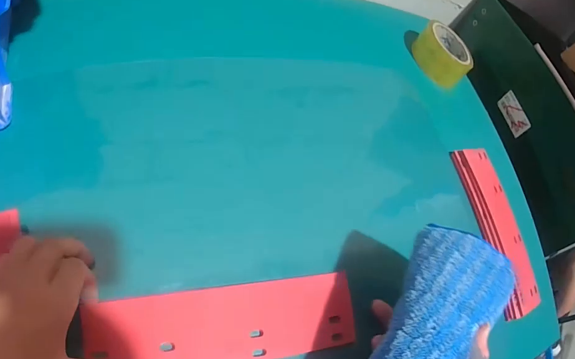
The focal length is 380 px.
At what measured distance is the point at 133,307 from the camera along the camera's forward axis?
9.72 inches

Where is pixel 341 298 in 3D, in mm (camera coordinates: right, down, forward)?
(50, 99, 320)

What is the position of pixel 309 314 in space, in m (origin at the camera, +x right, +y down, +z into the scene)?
(0.022, 0.108, 0.300)

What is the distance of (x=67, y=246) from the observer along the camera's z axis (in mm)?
223

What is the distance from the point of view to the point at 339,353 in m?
0.30

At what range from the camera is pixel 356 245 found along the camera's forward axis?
1.174 ft

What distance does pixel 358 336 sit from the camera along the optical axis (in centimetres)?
31.6

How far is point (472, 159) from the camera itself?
48.0 cm

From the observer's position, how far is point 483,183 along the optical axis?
0.47m

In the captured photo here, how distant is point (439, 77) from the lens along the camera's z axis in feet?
1.93

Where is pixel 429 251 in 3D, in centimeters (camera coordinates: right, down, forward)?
(10.7, 4.7, 26.7)

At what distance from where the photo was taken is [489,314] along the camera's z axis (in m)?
0.24
